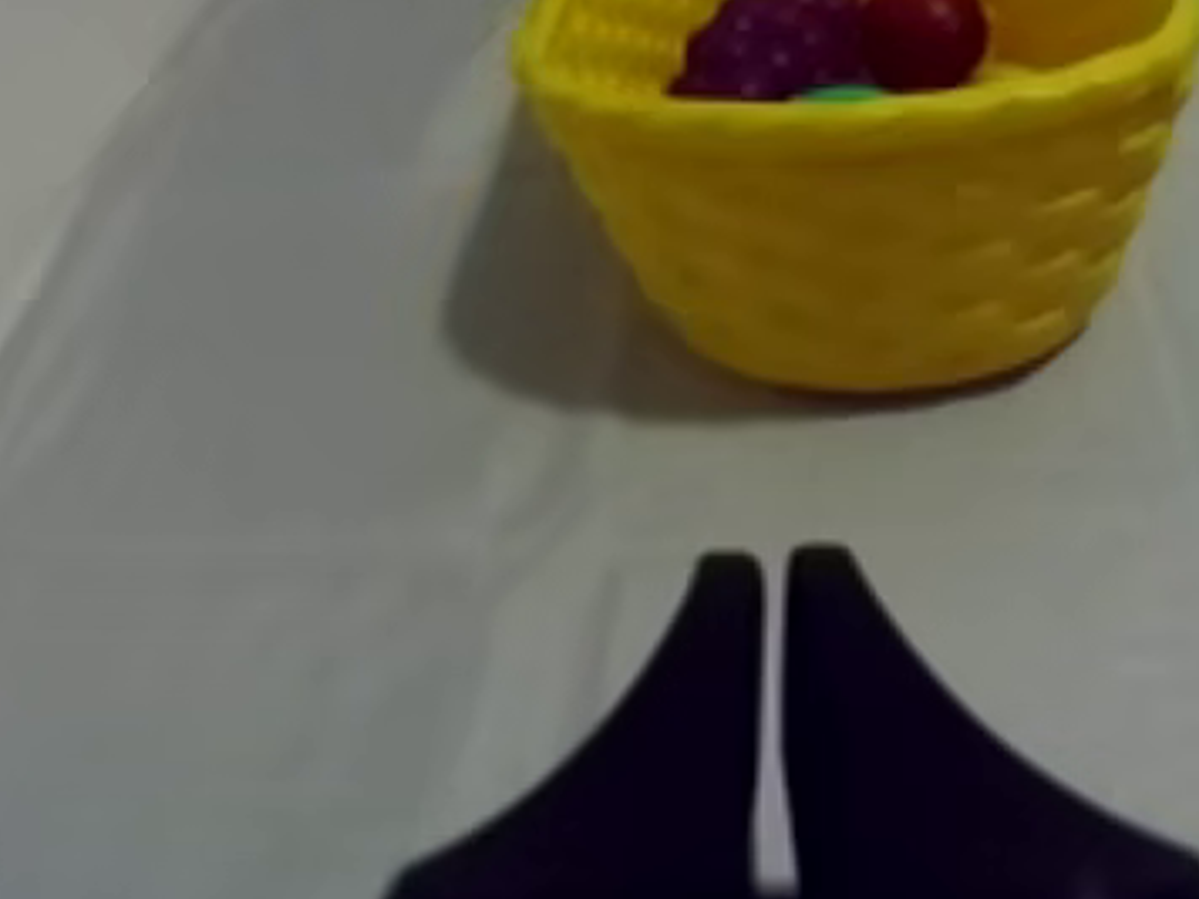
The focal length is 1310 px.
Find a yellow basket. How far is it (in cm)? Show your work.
Location: (873, 244)
Opposite edges: (520, 82), (1193, 82)
Size in pixels = 1193 - 520 = 673 px
True size ≈ 18.3 cm
Depth = focal length * true size / size in pixels = 1310 * 18.3 / 673 = 35.6 cm
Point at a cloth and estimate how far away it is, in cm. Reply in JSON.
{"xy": [217, 496], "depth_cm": 40.6}
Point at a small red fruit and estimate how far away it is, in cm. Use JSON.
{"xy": [931, 21], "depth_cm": 46.1}
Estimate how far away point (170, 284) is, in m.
0.505
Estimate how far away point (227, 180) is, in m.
0.556
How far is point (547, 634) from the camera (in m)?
0.343
